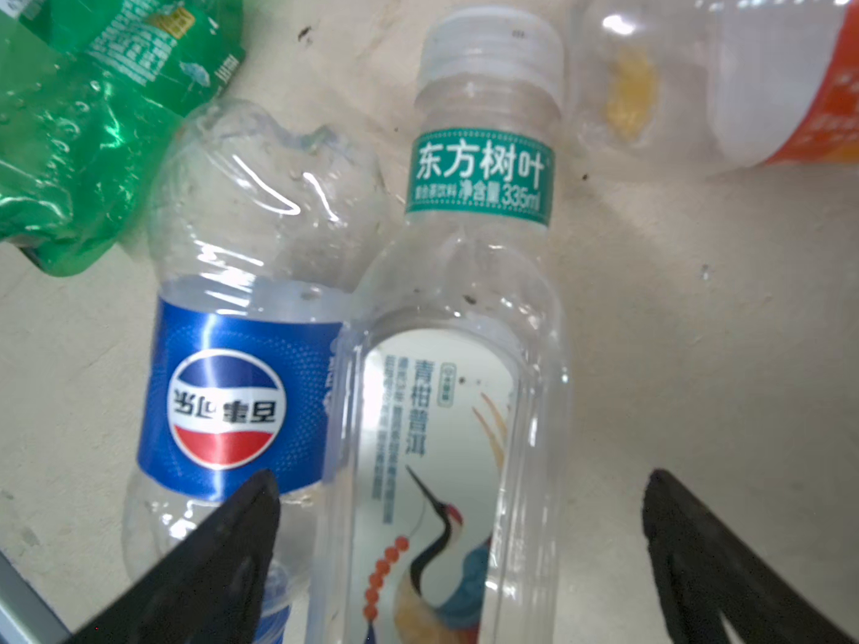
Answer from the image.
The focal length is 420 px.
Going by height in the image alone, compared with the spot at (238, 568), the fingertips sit higher.
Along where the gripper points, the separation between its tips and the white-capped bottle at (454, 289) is 2.0 cm.
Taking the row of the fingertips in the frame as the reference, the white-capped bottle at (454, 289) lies above it.
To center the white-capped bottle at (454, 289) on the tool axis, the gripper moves 0.1 cm to the left and 4.2 cm up.
